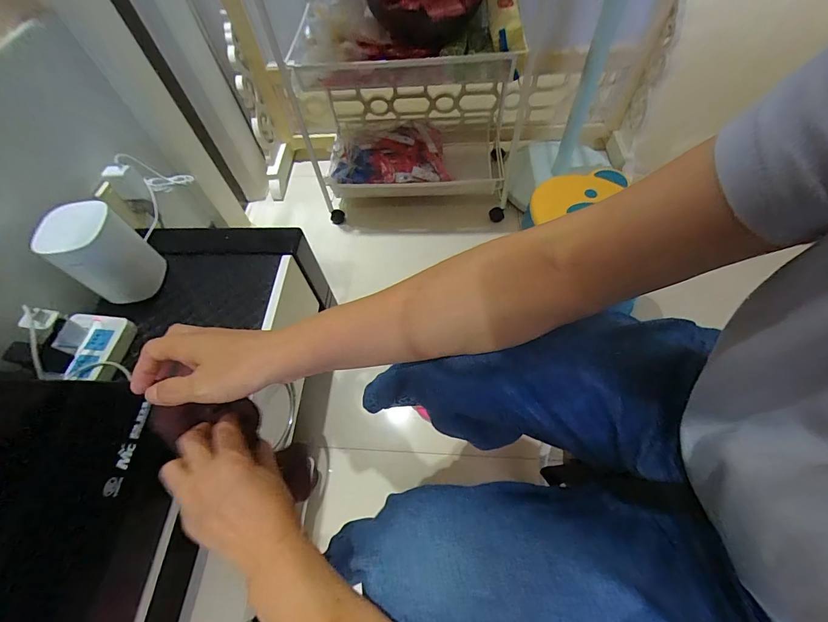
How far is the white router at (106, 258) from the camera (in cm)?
55.5
